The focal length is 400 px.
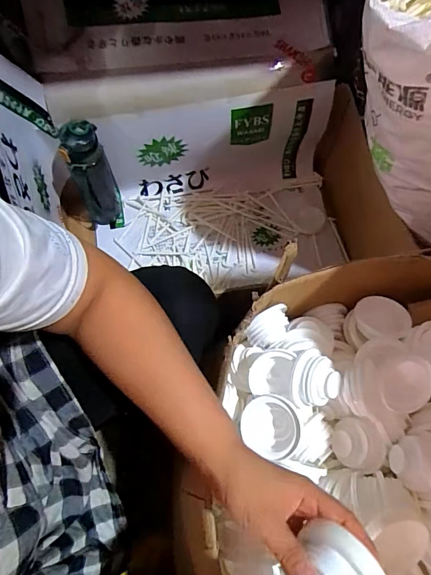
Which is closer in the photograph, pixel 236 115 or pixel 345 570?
pixel 345 570

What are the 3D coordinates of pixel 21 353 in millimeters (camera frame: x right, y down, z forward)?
(-220, 75, 447)

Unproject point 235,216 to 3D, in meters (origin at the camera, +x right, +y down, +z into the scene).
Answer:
(0.047, -0.169, 0.941)

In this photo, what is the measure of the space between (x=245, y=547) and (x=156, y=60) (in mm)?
764

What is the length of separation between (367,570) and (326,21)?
2.826 feet

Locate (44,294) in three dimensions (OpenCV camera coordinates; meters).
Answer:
(-0.135, 0.005, 0.313)

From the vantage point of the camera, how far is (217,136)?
839mm

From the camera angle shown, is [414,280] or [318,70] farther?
[318,70]

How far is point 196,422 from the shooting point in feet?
1.145

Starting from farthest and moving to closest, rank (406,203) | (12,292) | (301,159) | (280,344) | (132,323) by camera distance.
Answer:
(301,159)
(406,203)
(280,344)
(132,323)
(12,292)

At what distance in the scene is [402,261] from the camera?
519mm

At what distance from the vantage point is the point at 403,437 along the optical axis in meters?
0.480

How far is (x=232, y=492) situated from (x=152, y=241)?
0.677 metres

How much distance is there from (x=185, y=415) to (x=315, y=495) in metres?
0.127

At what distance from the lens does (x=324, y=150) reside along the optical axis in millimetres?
931

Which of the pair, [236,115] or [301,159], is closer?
[236,115]

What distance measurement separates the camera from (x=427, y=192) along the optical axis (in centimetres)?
61.0

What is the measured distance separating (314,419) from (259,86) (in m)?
0.615

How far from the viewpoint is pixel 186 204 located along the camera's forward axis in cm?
94.3

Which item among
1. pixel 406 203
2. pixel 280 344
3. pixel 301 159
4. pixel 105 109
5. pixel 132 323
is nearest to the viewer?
pixel 132 323

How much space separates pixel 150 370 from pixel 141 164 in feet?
2.031

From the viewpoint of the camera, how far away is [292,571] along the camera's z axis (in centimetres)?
28.9

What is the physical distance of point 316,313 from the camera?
584 millimetres
